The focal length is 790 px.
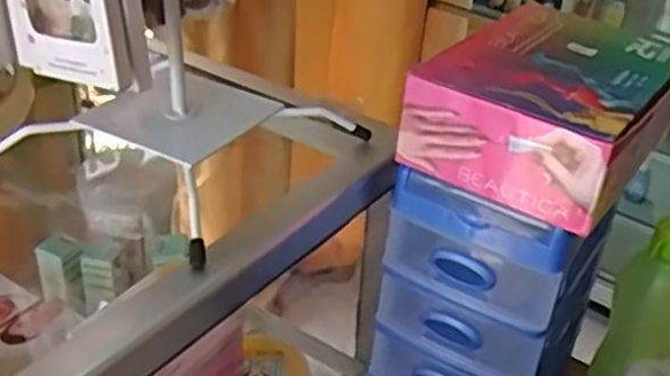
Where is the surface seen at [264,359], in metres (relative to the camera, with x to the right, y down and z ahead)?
(-0.056, 0.137, 0.633)

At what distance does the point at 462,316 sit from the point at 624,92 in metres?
0.195

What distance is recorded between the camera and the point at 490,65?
534 millimetres

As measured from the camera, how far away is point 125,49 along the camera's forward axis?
17.14 inches

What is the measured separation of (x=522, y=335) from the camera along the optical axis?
1.828ft

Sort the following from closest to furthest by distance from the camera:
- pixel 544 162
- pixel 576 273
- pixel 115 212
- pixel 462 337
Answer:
pixel 544 162 < pixel 462 337 < pixel 576 273 < pixel 115 212

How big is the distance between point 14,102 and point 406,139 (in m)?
0.282

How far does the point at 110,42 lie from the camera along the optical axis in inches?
16.83

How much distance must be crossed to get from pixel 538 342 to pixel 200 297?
0.247 metres

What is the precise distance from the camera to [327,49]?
163.8cm

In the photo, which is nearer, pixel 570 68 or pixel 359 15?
pixel 570 68

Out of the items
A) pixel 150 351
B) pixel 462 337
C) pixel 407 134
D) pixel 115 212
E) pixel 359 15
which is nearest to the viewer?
pixel 150 351

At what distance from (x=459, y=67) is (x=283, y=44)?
3.176ft

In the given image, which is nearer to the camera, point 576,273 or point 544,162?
point 544,162

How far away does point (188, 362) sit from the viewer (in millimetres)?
470

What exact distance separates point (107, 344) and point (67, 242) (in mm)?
328

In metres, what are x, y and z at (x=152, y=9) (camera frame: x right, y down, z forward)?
(-0.120, -0.117, 0.516)

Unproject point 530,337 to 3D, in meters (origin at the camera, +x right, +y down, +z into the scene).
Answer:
(0.138, 0.105, 0.553)

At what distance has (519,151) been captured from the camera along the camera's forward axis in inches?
18.92

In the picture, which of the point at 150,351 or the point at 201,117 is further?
the point at 201,117

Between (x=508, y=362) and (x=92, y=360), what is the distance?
0.988ft

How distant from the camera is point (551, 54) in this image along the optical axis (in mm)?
556

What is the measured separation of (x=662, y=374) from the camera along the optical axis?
0.397 metres
